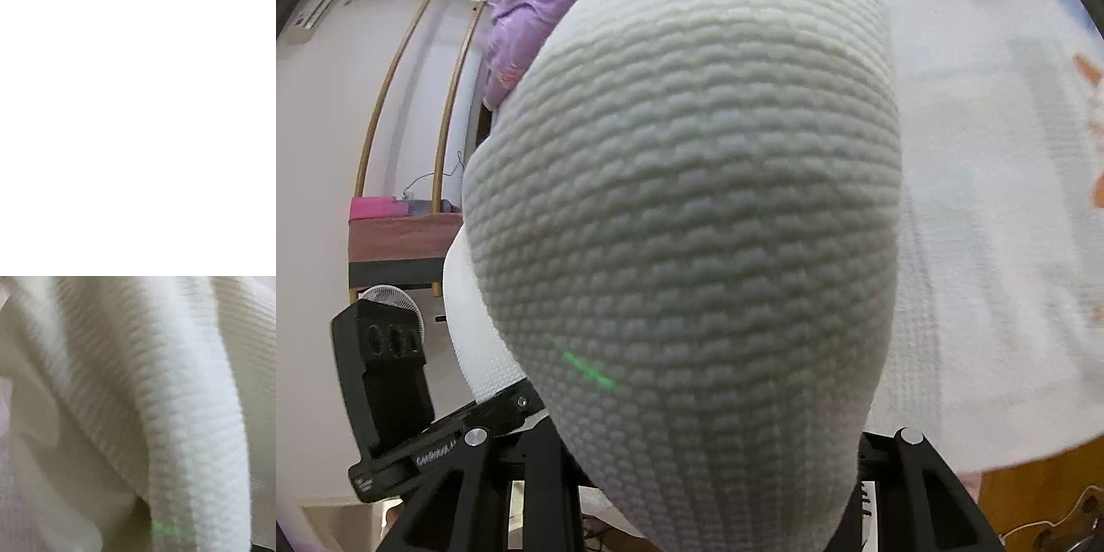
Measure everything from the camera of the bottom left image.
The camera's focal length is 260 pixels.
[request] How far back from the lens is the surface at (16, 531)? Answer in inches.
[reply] approximately 9.6 inches
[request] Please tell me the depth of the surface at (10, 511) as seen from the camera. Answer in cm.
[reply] approximately 25.0 centimetres
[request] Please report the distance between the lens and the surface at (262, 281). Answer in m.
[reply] approximately 0.462 metres
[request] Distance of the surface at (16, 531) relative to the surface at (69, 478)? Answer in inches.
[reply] approximately 8.7 inches
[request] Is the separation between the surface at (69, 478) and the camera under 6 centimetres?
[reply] no
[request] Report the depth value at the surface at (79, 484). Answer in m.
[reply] approximately 0.084 metres
